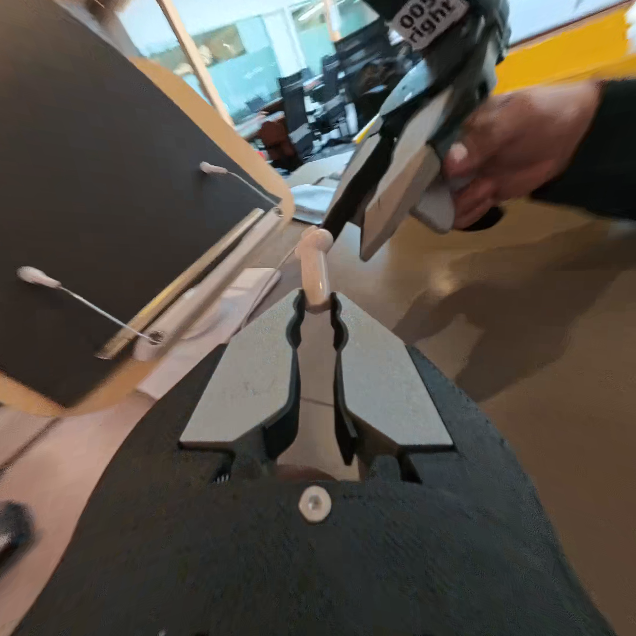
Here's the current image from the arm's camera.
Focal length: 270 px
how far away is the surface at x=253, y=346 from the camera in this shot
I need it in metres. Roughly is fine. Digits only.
0.09
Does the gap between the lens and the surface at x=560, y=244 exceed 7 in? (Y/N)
Y.
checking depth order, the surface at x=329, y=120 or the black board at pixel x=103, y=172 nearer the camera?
black board at pixel x=103, y=172
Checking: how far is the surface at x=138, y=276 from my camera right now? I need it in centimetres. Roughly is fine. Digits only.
22
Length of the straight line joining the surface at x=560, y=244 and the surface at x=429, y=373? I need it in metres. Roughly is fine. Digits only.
0.26
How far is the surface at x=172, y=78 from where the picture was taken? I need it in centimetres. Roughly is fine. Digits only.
31
